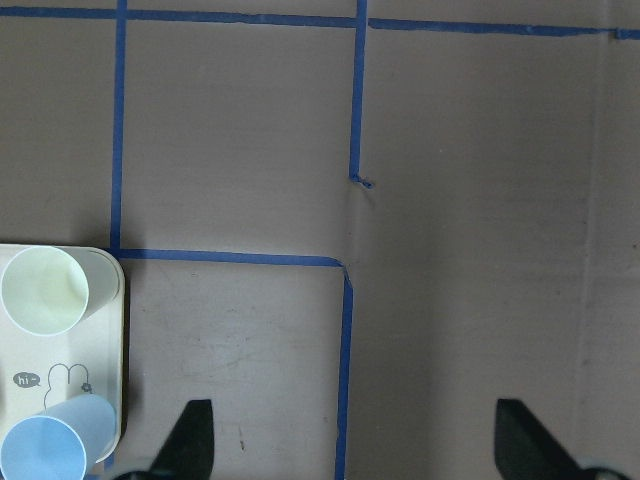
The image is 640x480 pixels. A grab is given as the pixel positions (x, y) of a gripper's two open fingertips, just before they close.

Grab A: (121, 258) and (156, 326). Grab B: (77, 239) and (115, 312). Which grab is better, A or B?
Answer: B

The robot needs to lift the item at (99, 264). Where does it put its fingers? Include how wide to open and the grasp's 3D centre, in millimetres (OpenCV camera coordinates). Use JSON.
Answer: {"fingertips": [[75, 245], [110, 313]], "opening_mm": 70, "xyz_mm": [-210, 34, 423]}

